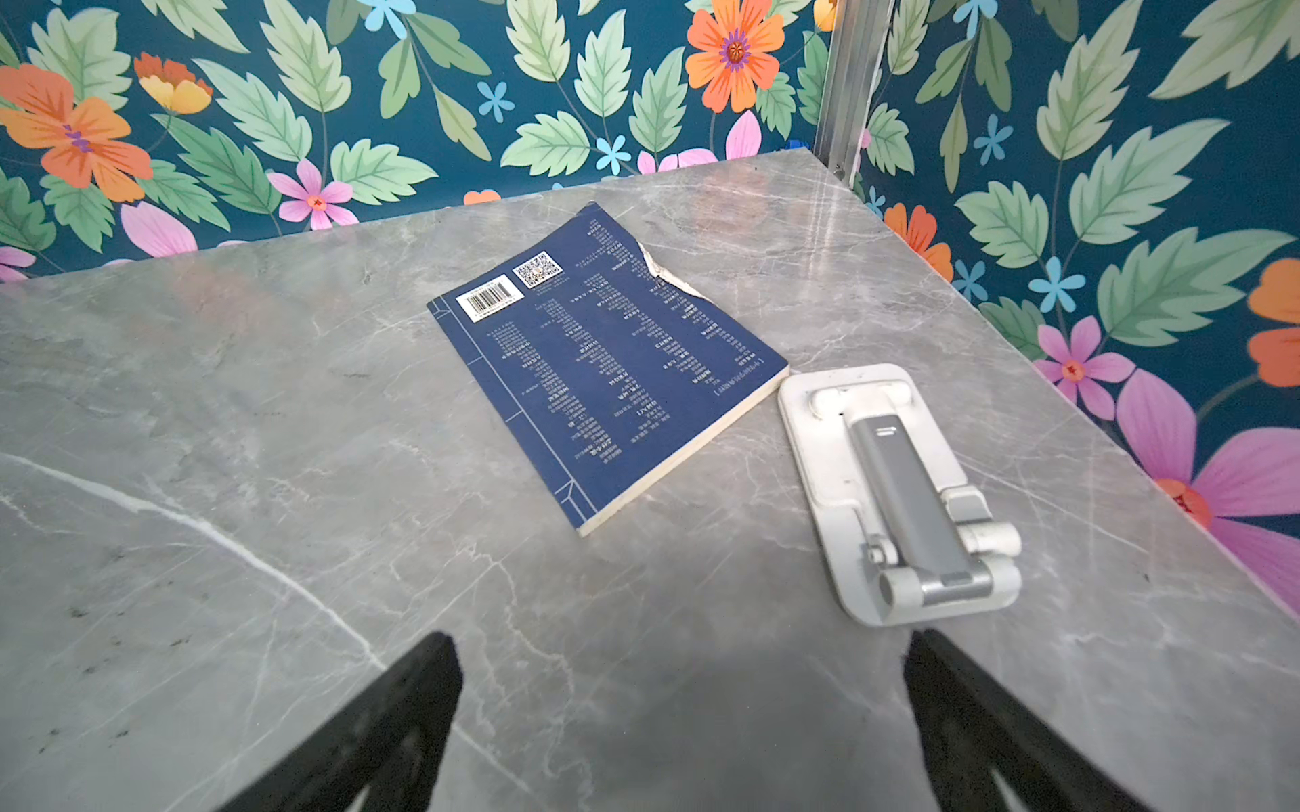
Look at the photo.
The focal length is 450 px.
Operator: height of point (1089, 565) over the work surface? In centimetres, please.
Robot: 0.0
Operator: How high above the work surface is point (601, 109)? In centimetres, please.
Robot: 4.9
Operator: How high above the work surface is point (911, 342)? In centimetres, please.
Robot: 0.0
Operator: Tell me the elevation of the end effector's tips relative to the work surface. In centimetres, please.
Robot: 7.5
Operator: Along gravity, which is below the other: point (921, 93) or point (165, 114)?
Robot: point (921, 93)
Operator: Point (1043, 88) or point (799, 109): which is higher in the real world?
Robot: point (1043, 88)
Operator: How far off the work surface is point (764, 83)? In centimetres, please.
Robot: 5.0
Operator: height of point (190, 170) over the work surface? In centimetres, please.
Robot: 4.8
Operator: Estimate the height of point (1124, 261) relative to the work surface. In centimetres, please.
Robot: 2.3
